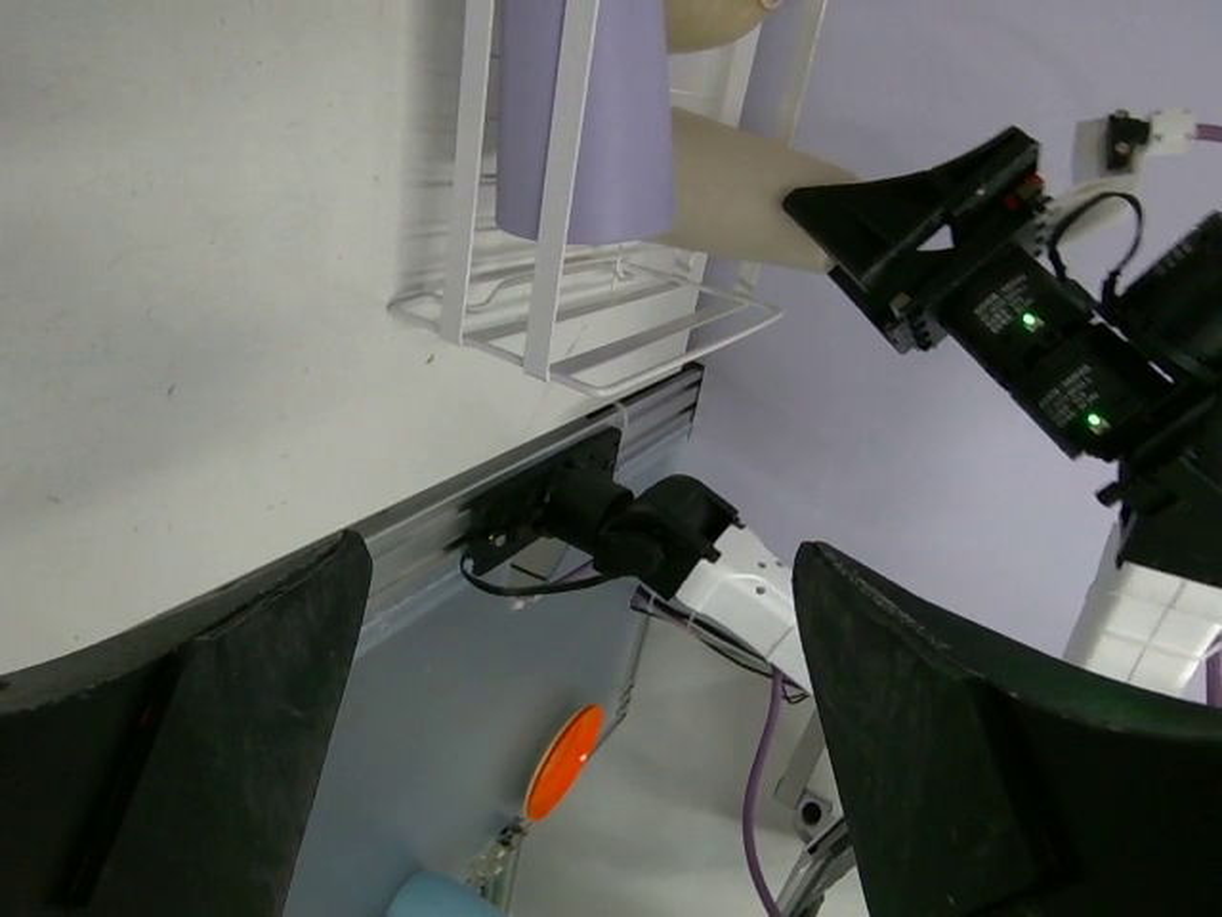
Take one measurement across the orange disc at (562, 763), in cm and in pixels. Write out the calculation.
Real size ≈ 14.9 cm
Opposite edges: (531, 818), (597, 706)
Size in pixels = √((597 − 531)² + (818 − 706)²) = 130 px
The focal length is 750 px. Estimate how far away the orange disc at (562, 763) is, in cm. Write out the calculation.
Depth = focal length × real size / size in pixels = 750 × 14.9 / 130 = 86.0 cm
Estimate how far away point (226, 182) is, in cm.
29.6
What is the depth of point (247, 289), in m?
0.322
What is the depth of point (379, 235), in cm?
37.5
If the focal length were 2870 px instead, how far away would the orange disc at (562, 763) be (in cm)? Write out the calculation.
Depth = focal length × real size / size in pixels = 2870 × 14.9 / 130 = 328.9 cm
